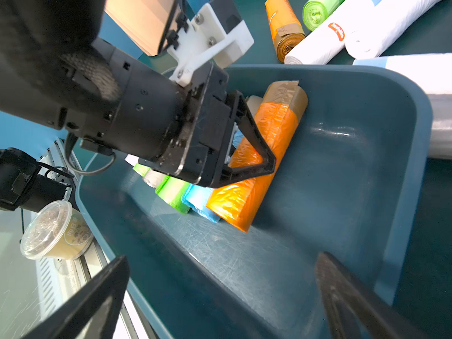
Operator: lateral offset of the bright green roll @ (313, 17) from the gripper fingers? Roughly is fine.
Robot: Right: 0.15 m.
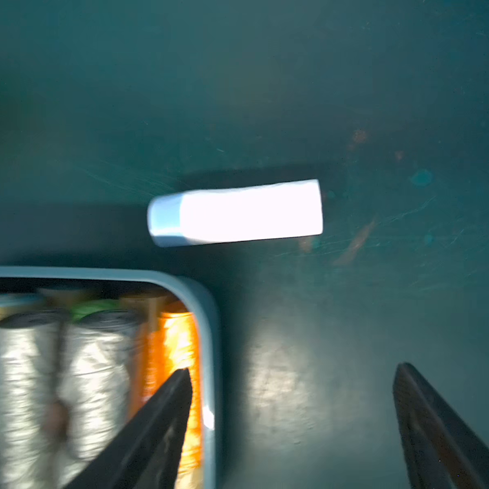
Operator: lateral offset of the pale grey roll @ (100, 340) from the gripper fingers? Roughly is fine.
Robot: Left: 0.13 m.
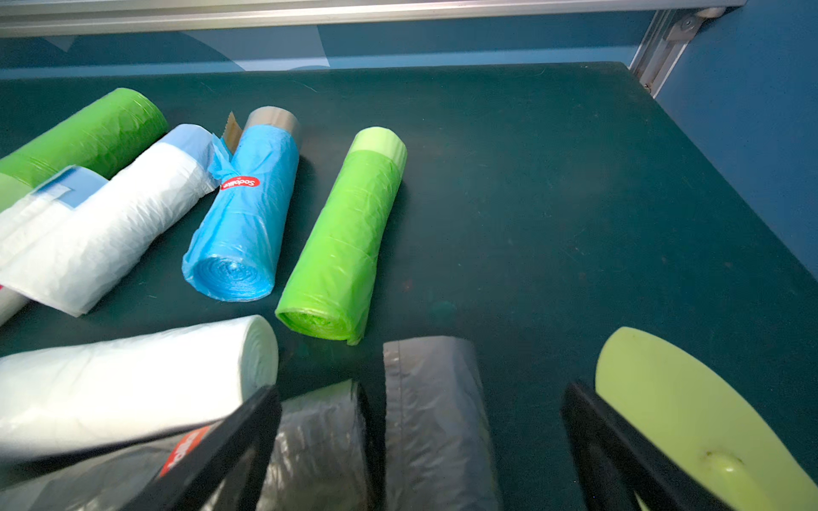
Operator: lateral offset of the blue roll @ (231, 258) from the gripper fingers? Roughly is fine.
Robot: Left: 0.11 m.
